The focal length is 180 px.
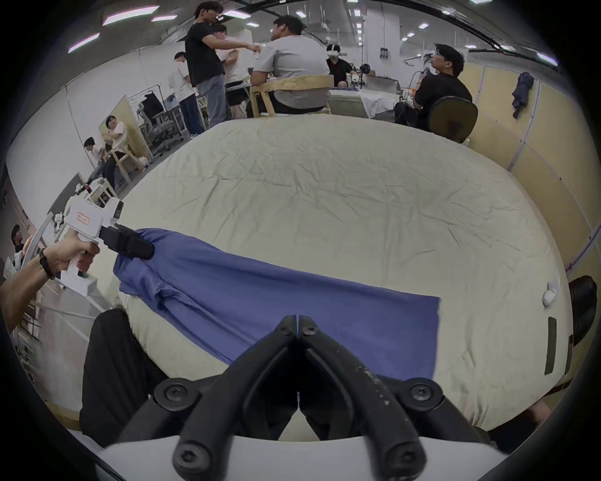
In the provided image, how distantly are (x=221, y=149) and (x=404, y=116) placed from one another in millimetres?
1562

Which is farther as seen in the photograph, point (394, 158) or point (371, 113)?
point (371, 113)

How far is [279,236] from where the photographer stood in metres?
0.315

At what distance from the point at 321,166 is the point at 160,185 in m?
0.591

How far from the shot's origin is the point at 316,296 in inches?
9.22

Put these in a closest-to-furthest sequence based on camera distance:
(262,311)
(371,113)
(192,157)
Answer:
(262,311), (192,157), (371,113)

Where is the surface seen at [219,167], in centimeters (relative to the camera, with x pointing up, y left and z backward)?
(23.8, 26.3, -50.8)

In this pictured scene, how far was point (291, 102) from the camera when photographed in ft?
2.955

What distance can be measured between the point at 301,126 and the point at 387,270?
28.35 inches

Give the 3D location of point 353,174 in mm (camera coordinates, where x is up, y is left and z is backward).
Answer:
(167, -134, -415)

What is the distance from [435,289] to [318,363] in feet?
0.857

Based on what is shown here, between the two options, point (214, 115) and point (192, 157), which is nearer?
point (192, 157)

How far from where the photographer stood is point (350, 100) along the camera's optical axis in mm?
1374

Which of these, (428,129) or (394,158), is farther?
(428,129)

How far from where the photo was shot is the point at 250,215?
0.355 m

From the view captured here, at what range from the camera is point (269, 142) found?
1.935 feet

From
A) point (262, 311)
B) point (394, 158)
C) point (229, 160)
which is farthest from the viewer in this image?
point (229, 160)

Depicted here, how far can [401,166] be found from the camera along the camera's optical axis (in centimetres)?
43.7

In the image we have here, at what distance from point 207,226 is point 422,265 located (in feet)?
1.392

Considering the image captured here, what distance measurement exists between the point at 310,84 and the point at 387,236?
104.4cm

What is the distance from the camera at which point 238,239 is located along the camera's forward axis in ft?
1.053

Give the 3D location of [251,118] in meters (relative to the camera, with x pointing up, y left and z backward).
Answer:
(0.753, 0.304, -0.899)

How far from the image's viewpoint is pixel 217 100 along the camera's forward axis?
1089mm
